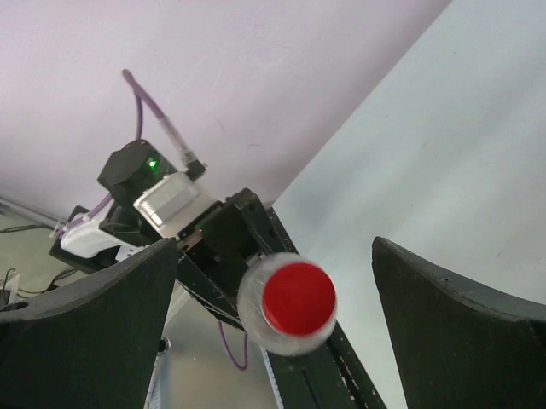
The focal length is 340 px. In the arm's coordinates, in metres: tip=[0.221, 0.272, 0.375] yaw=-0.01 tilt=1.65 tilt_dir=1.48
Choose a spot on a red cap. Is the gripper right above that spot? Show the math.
Red cap: pixel (299, 297)
Going straight down, the gripper lands at: (524, 407)
Error right in the picture ~ -0.001 m
Error up in the picture ~ -0.020 m (measured parallel to the ground, though from here the point appears above the landing spot)
Picture right, in the arm's axes = (cos(yaw), sin(yaw)) = (cos(-0.01), sin(-0.01)) = (1.000, -0.010)
Picture up, in the arm's axes = (-sin(yaw), cos(yaw)) = (0.010, 1.000)
Move = error right * picture right + error up * picture up = -0.001 * (1.000, -0.010) + (-0.020) * (0.010, 1.000) = (-0.001, -0.020) m
Goal = tip + move = (0.221, 0.272) + (-0.001, -0.020) = (0.220, 0.252) m
Length of the move = sqrt((-0.001)**2 + (-0.020)**2) = 0.02002 m
Lined up (within 0.02 m)? 0.02002 >= 0.02, so no
